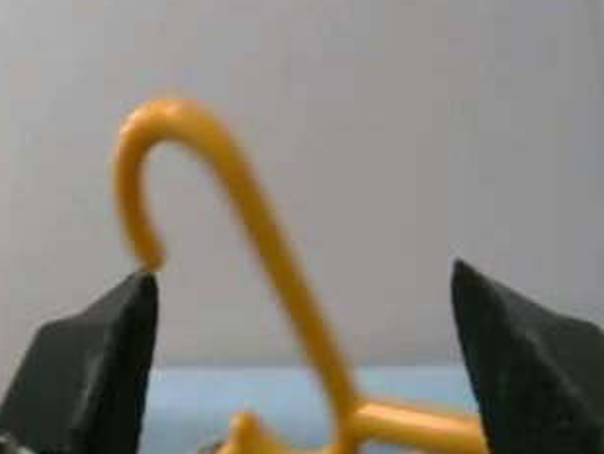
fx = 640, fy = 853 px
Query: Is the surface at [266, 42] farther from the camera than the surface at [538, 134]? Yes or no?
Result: yes
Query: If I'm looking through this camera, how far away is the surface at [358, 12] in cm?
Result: 74.0cm
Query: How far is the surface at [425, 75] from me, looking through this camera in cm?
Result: 71.1cm
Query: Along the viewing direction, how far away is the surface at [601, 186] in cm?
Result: 63.1cm
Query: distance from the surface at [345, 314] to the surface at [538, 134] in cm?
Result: 33.2cm
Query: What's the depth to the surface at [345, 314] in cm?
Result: 88.9cm
